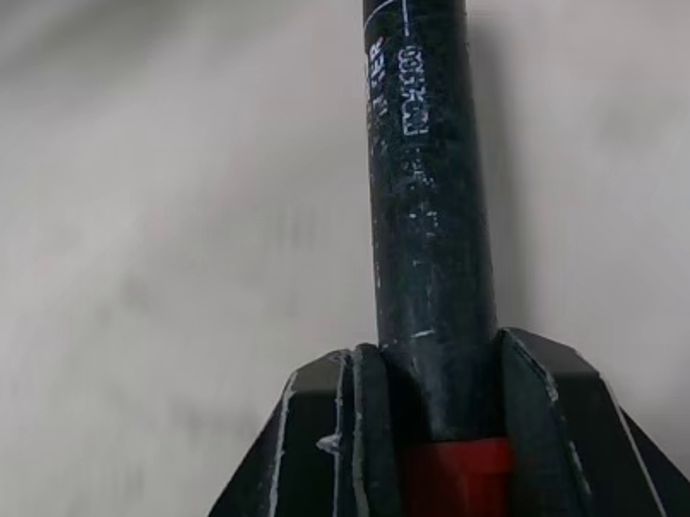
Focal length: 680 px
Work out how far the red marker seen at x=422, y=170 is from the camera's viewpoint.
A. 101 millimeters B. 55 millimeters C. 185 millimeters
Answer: A
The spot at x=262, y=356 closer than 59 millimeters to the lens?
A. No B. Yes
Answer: A
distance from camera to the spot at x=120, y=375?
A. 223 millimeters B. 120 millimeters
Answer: B
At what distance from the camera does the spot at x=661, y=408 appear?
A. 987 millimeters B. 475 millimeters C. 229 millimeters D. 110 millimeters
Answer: D
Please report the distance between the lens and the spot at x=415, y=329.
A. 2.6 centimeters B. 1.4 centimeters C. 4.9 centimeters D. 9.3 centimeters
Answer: D
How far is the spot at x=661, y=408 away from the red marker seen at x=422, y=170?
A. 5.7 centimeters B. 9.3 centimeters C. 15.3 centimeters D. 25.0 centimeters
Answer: A
